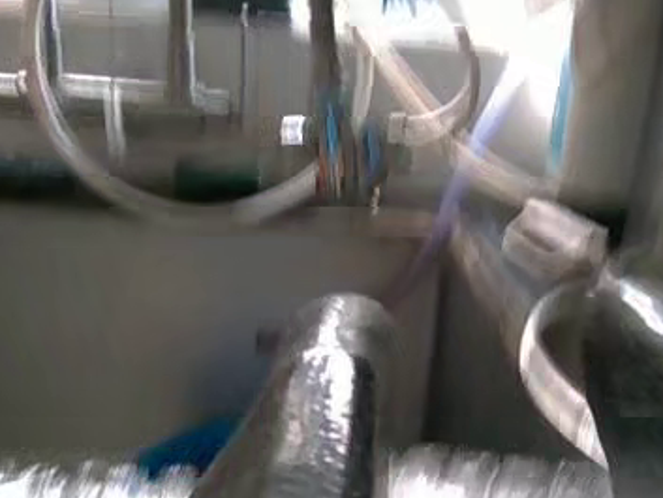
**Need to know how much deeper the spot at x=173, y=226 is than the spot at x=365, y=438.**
49.1 cm

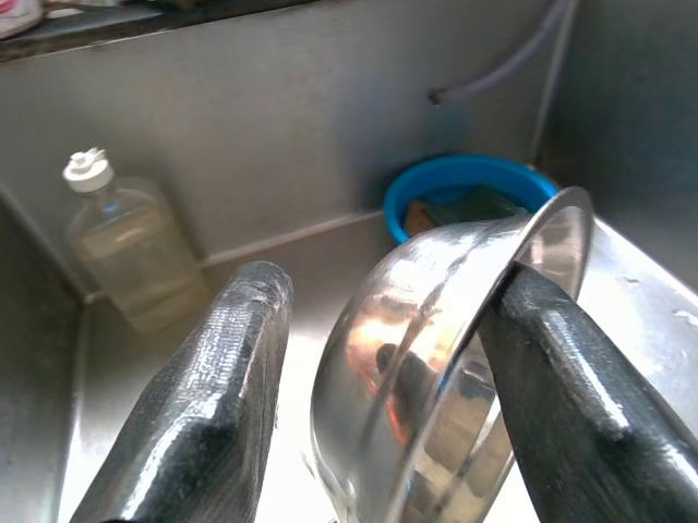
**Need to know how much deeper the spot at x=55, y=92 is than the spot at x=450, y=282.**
21.0 cm

